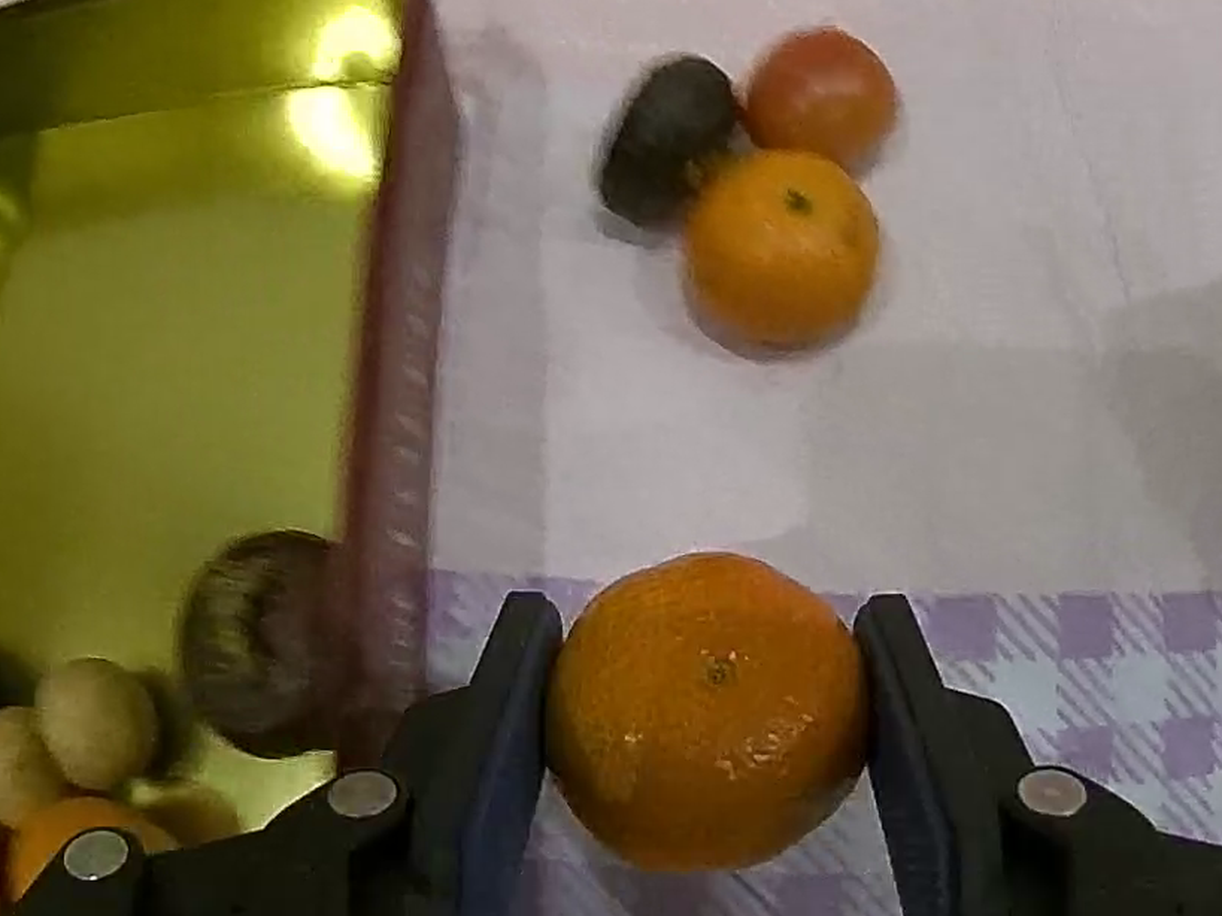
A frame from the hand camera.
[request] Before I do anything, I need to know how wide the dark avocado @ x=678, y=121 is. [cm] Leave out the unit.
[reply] 2.1
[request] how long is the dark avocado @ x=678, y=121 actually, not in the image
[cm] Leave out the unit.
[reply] 3.7
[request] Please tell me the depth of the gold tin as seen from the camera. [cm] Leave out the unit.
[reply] 18.2
